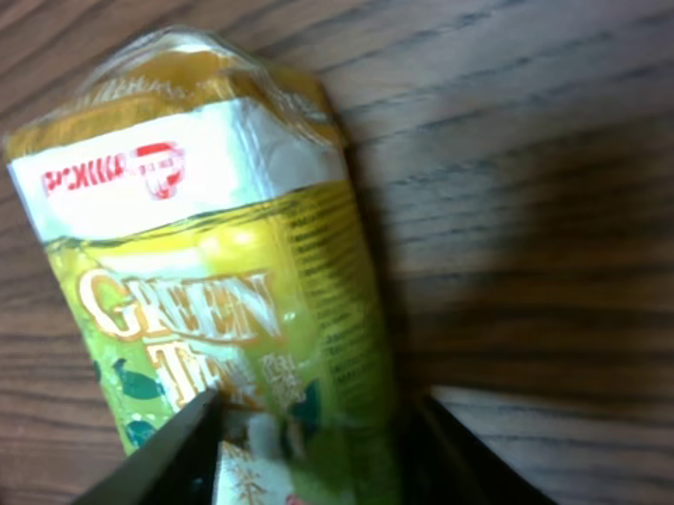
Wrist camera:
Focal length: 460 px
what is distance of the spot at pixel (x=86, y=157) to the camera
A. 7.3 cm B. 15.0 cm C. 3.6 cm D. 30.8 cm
A.
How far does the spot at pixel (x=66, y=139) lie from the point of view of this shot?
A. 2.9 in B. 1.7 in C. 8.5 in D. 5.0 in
A.
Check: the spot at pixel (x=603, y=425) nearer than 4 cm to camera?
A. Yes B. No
B.
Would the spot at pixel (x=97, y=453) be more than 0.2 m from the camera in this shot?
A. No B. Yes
A.
